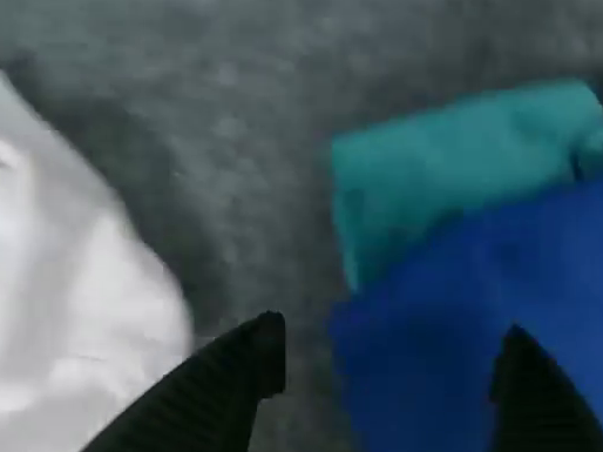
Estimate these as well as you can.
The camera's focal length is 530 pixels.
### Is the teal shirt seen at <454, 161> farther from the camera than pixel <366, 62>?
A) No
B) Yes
A)

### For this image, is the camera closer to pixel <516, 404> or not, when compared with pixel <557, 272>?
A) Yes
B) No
A)

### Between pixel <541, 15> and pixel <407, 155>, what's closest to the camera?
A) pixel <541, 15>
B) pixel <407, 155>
B)

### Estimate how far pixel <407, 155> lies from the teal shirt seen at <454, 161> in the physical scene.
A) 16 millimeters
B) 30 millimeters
A)

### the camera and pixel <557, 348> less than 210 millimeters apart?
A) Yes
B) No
A)

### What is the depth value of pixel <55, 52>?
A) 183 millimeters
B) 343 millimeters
A)

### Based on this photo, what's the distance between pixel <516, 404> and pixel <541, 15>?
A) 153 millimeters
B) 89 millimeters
A)

